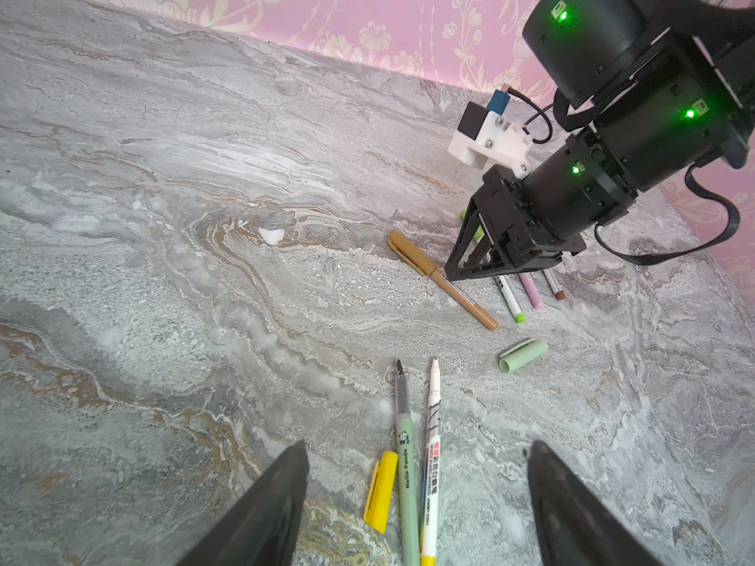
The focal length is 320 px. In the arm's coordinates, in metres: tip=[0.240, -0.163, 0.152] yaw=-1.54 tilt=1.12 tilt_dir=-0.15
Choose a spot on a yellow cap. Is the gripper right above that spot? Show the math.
Yellow cap: at (380, 492)
Where the gripper would land: (335, 493)
Gap right in the picture ≈ 0.028 m
Gap up in the picture ≈ 0.001 m
Picture right, in the arm's axes = (cos(yaw), sin(yaw)) = (cos(-1.54), sin(-1.54)) = (0.031, -1.000)
Picture up, in the arm's axes = (-sin(yaw), cos(yaw)) = (1.000, 0.031)
Move = gap right · picture right + gap up · picture up = 0.028 · (0.031, -1.000) + 0.001 · (1.000, 0.031) = (0.002, -0.028) m
Goal = tip + move = (0.240, -0.163) + (0.002, -0.028) = (0.242, -0.191) m
Length of the move = √(0.002² + (-0.028)²) = 0.028 m
Lined up (within 0.02 m)? 0.028 ≥ 0.02, so no
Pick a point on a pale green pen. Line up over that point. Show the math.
Pale green pen: at (406, 466)
Where the gripper would land: (335, 493)
Gap right in the picture ≈ 0.044 m
Gap up in the picture ≈ 0.015 m
Picture right, in the arm's axes = (cos(yaw), sin(yaw)) = (cos(-1.54), sin(-1.54)) = (0.031, -1.000)
Picture up, in the arm's axes = (-sin(yaw), cos(yaw)) = (1.000, 0.031)
Move = gap right · picture right + gap up · picture up = 0.044 · (0.031, -1.000) + 0.015 · (1.000, 0.031) = (0.016, -0.044) m
Goal = tip + move = (0.240, -0.163) + (0.016, -0.044) = (0.256, -0.207) m
Length of the move = √(0.016² + (-0.044)²) = 0.047 m
Already lined up (within 0.02 m)? 0.047 ≥ 0.02, so no
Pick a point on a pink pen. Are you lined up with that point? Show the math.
Pink pen: at (529, 291)
Where the gripper would land: (335, 493)
Gap right in the picture ≈ 0.187 m
Gap up in the picture ≈ 0.178 m
Picture right, in the arm's axes = (cos(yaw), sin(yaw)) = (cos(-1.54), sin(-1.54)) = (0.031, -1.000)
Picture up, in the arm's axes = (-sin(yaw), cos(yaw)) = (1.000, 0.031)
Move = gap right · picture right + gap up · picture up = 0.187 · (0.031, -1.000) + 0.178 · (1.000, 0.031) = (0.184, -0.181) m
Goal = tip + move = (0.240, -0.163) + (0.184, -0.181) = (0.424, -0.344) m
Length of the move = √(0.184² + (-0.181)²) = 0.258 m
Lined up (within 0.02 m)? 0.258 ≥ 0.02, so no
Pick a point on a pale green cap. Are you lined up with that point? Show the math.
Pale green cap: at (522, 355)
Where the gripper would land: (335, 493)
Gap right in the picture ≈ 0.156 m
Gap up in the picture ≈ 0.102 m
Picture right, in the arm's axes = (cos(yaw), sin(yaw)) = (cos(-1.54), sin(-1.54)) = (0.031, -1.000)
Picture up, in the arm's axes = (-sin(yaw), cos(yaw)) = (1.000, 0.031)
Move = gap right · picture right + gap up · picture up = 0.156 · (0.031, -1.000) + 0.102 · (1.000, 0.031) = (0.107, -0.153) m
Goal = tip + move = (0.240, -0.163) + (0.107, -0.153) = (0.347, -0.316) m
Length of the move = √(0.107² + (-0.153)²) = 0.187 m
Lined up (within 0.02 m)? 0.187 ≥ 0.02, so no
